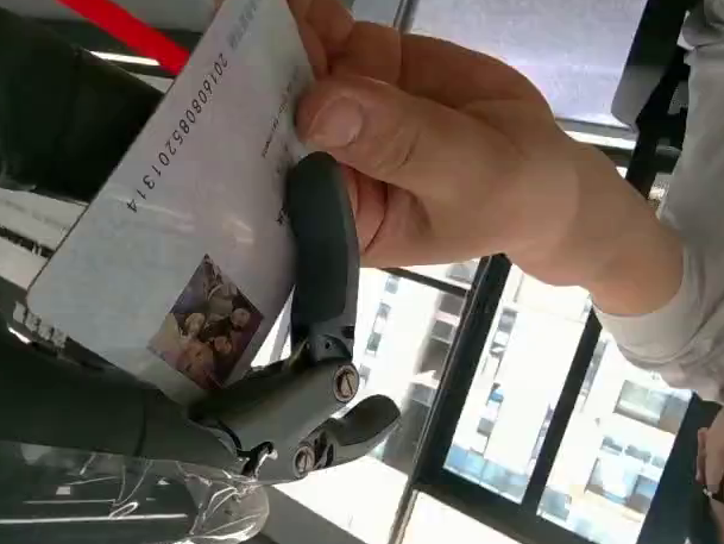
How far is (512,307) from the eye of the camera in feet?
10.963

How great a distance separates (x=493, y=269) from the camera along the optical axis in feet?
11.186

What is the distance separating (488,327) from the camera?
3.334 metres

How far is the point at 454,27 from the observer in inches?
96.31

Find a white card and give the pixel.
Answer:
(186,217)

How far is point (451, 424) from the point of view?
3184 mm

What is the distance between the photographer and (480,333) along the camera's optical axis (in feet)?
10.851

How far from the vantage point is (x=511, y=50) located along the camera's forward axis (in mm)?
2573

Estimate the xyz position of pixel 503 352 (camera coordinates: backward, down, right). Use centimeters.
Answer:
(-325.9, 49.9, 85.7)

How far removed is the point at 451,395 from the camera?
3.187 metres
